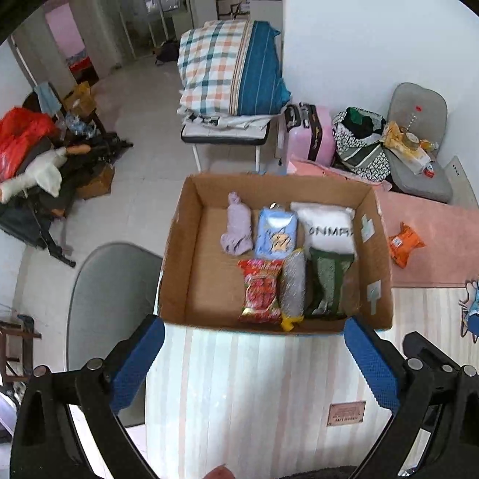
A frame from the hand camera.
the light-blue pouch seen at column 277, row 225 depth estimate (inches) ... 16.9
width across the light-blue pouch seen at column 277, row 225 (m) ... 0.072
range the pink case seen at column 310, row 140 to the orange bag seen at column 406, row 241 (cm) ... 71.6
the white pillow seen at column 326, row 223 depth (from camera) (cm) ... 38.4
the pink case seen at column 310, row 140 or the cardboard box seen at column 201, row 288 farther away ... pink case
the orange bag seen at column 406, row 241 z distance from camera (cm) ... 39.9
